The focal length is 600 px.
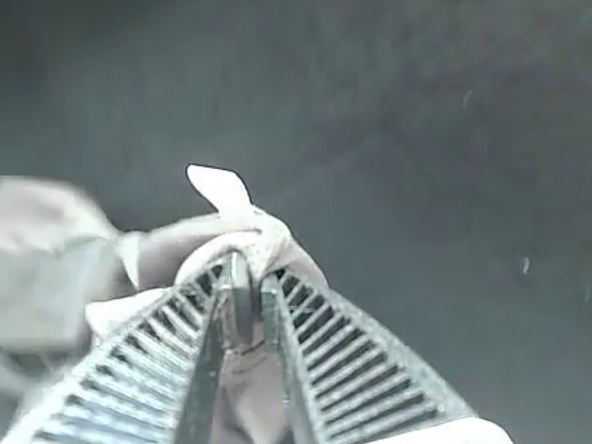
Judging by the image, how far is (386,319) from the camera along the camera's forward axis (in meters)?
0.34

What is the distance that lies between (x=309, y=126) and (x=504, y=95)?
0.380 feet

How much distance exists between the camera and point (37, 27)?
40.2cm

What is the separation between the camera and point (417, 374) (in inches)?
3.73

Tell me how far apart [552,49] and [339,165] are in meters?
0.14

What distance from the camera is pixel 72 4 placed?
1.310 ft

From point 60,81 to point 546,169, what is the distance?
0.31 meters

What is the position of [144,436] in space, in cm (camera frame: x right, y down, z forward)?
(-2.1, 2.9, 8.4)

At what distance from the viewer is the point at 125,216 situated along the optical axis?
37.5 centimetres

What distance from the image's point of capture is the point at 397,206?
348 mm

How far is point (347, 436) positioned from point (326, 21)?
33.0 cm

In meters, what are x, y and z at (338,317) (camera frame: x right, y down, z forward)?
(0.008, 0.017, 0.111)

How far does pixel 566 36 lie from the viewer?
0.34 metres

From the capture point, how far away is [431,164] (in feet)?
1.14

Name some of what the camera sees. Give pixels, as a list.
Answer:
- crumpled grey shirt (33, 257)
